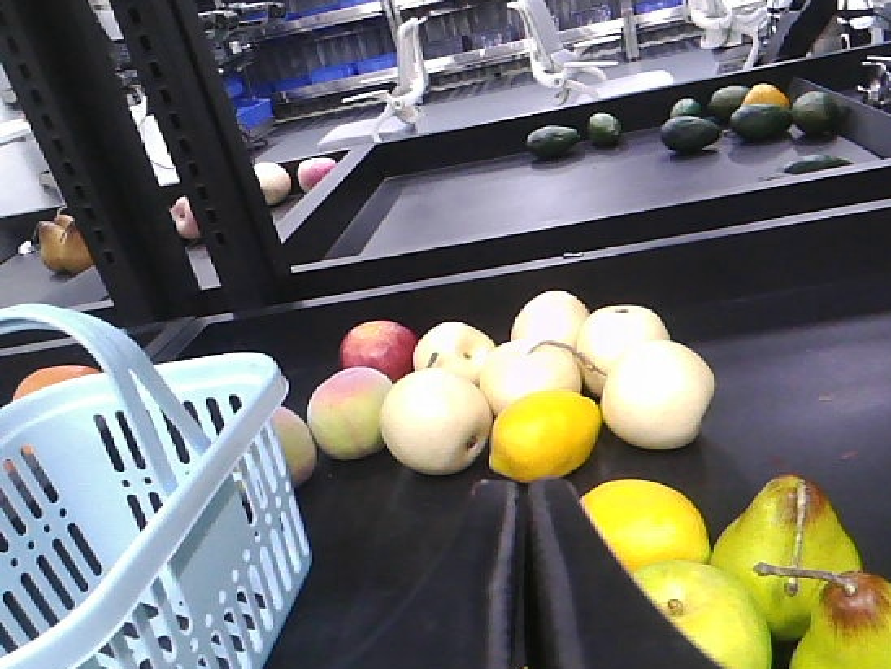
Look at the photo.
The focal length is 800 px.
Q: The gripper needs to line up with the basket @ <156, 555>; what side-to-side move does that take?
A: Estimate: 15.7 centimetres to the left.
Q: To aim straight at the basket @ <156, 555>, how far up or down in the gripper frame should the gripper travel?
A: Approximately 14.6 centimetres down.
